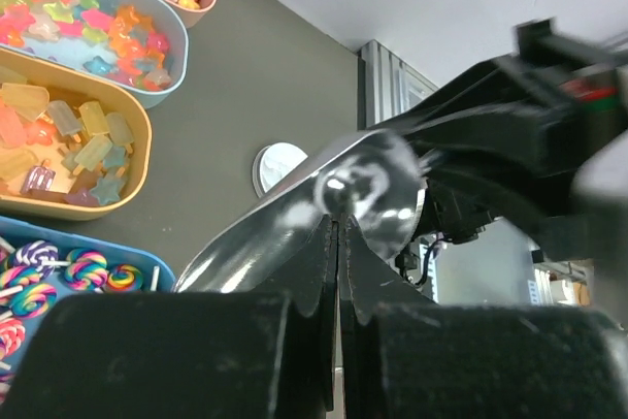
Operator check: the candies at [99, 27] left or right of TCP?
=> left
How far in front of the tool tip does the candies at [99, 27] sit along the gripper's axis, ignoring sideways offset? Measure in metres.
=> around 0.23 m
